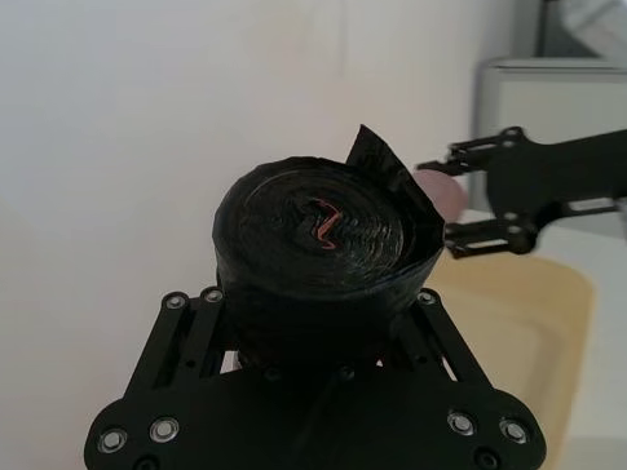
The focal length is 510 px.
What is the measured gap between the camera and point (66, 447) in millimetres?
300

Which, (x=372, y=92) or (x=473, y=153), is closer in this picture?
(x=473, y=153)

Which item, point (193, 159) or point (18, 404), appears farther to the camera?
point (193, 159)

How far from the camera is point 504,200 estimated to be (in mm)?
316

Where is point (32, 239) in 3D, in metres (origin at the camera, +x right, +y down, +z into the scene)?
(-0.144, 0.002, 0.252)

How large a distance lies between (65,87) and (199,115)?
102 mm

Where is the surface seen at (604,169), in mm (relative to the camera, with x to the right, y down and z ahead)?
(163, -37, 293)

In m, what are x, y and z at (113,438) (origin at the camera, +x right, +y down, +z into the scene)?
(-0.041, 0.042, 0.103)

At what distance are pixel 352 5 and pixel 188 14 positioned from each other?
24.0cm

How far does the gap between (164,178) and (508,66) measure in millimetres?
778

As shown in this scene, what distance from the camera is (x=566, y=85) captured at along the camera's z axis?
0.87 meters

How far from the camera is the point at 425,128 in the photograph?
746 mm

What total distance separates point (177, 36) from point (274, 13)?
112 millimetres

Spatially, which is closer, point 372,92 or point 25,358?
point 25,358

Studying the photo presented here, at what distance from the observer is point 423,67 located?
2.279ft

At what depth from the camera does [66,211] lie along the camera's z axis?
0.873 ft

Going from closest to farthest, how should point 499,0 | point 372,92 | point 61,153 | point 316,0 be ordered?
point 61,153, point 316,0, point 372,92, point 499,0

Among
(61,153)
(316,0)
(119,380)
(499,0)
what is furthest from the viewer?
(499,0)

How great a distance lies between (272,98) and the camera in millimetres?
413

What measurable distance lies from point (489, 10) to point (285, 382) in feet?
3.17

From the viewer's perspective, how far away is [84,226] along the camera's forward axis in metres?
0.28

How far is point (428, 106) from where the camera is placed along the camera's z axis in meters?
0.74

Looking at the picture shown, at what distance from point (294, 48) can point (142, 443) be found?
1.252 feet
